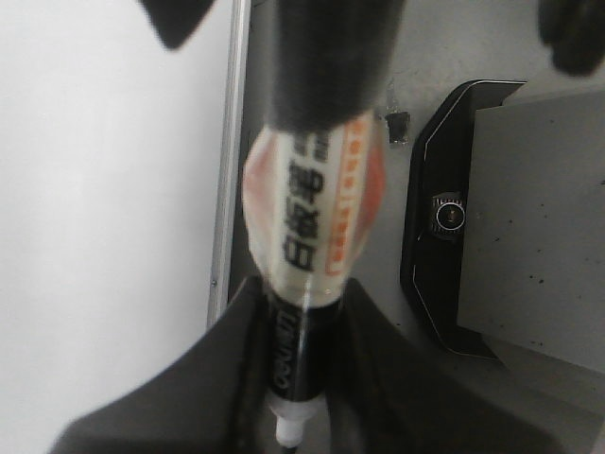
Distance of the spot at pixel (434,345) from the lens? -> About 100.7 centimeters.
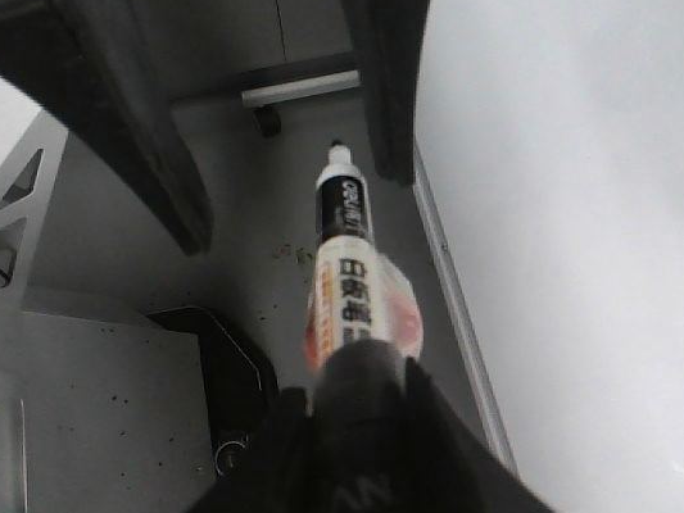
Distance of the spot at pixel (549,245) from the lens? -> About 39.5 centimeters.
